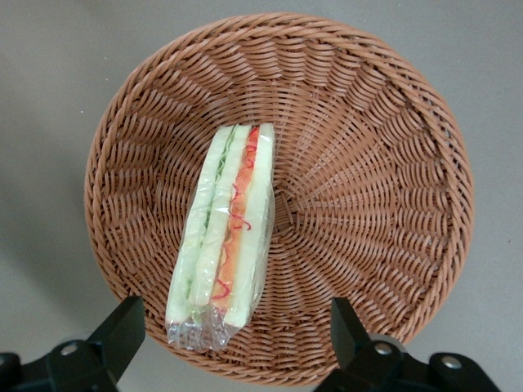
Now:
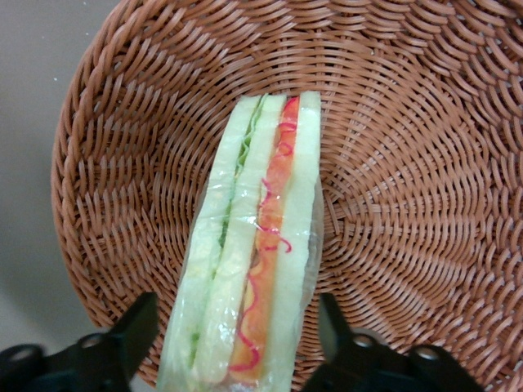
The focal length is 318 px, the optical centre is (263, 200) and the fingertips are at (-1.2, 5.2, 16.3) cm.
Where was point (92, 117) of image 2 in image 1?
[115, 142]
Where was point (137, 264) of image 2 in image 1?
[144, 249]
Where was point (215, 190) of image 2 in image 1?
[202, 191]
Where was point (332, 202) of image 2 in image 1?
[286, 200]
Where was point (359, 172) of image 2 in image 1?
[304, 178]
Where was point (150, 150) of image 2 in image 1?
[154, 164]
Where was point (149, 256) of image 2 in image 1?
[153, 244]
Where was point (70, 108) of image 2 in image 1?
[100, 136]
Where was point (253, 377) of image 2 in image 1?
[225, 302]
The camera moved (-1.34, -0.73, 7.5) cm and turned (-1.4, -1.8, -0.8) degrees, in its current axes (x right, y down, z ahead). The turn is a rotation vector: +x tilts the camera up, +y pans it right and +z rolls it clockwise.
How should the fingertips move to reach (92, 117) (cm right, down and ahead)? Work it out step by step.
In image 1: (115, 142)
Lens distortion: small
Corrected for the turn = (115, 142) rotated by (1.4, 1.8, 0.8) degrees = (127, 133)
Parallax in x = 127 - 92 = 35 px
Pixels from centre = 127 - 263 = -136 px
Depth = (focal length * move right - pixels from centre * move ahead) / parallax = (318 * (-1.34) - (-136) * 7.5) / 35 = (-426.12 - (-1020)) / 35 = 593.88 / 35 = 17.0 cm
Right of the camera = (x - centre x) * depth / focal length = (92 - 263) * 17.0 / 318 = -9.1 cm
Down from the camera = (y - centre y) * depth / focal length = (117 - 200) * 17.0 / 318 = -4.4 cm
From the fingertips = (right, down, depth) - fingertips = (-9.1, -4.4, 17.0) - (-1.2, 5.2, 16.3) = (-7.9, -9.6, 0.7) cm
Between the fingers? no
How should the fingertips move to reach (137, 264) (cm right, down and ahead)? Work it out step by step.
In image 1: (144, 249)
Lens distortion: small
Corrected for the turn = (144, 249) rotated by (1.4, 1.8, 0.8) degrees = (155, 239)
Parallax in y = 239 - 264 = -25 px
Pixels from centre = 239 - 200 = 39 px
Depth = (focal length * move down - pixels from centre * move ahead) / parallax = (318 * (-0.73) - 39 * 7.5) / (-25) = (-232.14 - 292.5) / (-25) = -524.64 / (-25) = 21.0 cm
Right of the camera = (x - centre x) * depth / focal length = (137 - 263) * 21.0 / 318 = -8.3 cm
Down from the camera = (y - centre y) * depth / focal length = (264 - 200) * 21.0 / 318 = 4.2 cm
From the fingertips = (right, down, depth) - fingertips = (-8.3, 4.2, 21.0) - (-1.2, 5.2, 16.3) = (-7.1, -1.0, 4.7) cm
Between the fingers? no
